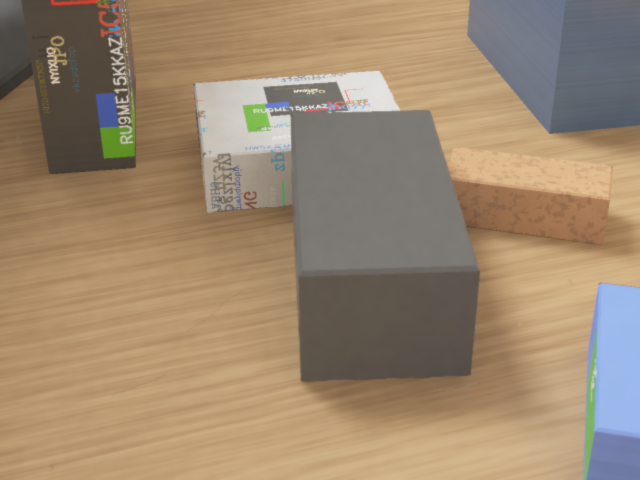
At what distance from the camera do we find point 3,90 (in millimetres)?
524

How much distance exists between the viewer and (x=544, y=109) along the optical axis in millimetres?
494

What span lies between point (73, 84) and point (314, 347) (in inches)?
6.93

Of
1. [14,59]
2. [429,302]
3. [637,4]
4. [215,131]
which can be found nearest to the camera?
[429,302]

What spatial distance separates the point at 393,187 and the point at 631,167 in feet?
0.495

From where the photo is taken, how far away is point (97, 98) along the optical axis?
44.5cm

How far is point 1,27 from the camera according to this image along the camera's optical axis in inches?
22.92

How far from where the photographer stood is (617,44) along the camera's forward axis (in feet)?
1.553

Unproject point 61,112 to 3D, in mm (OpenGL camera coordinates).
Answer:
(-108, 53, -446)

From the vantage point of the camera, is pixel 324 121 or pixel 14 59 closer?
pixel 324 121

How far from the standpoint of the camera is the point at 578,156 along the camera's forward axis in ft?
1.551

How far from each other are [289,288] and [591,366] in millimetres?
114

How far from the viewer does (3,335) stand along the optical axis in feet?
1.197

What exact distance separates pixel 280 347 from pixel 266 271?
0.046 meters

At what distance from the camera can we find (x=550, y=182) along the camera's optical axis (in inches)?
16.11

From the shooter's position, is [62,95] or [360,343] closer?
[360,343]

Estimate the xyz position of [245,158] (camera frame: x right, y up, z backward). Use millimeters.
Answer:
(-30, 32, -422)

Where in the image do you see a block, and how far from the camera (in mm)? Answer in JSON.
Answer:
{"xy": [379, 249], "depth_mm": 330}
